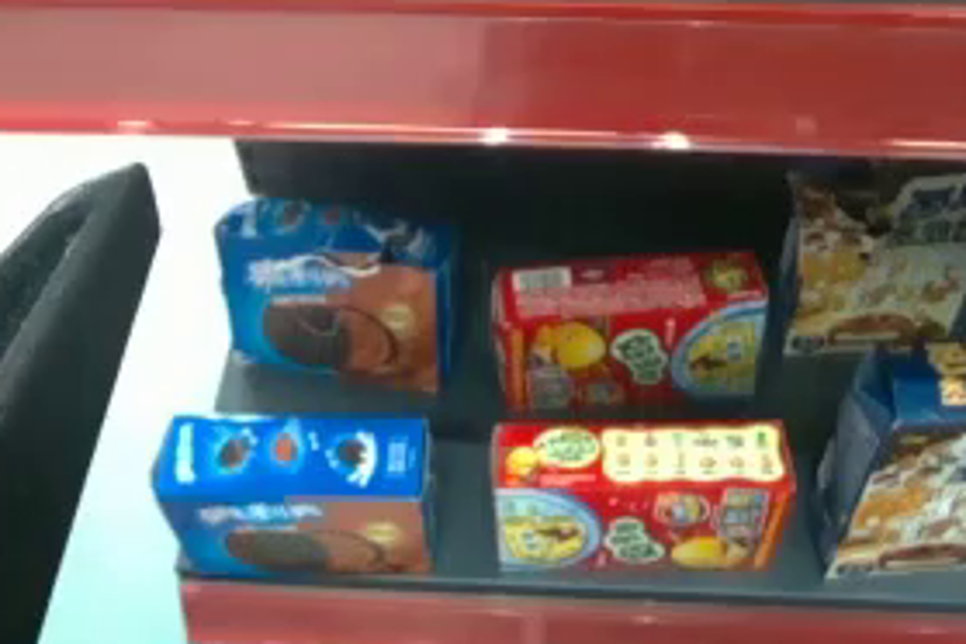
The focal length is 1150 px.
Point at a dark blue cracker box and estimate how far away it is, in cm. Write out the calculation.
Position in the image: (292, 493)
Endpoints: (157, 496), (427, 496)
Apparent size = 427 - 157 = 270 px
Real size: about 13.1 cm
Distance = focal length * real size / apparent size = 1150 * 13.1 / 270 = 55.8 cm
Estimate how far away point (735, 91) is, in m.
0.294
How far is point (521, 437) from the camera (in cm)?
56.5
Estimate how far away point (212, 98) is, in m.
0.305
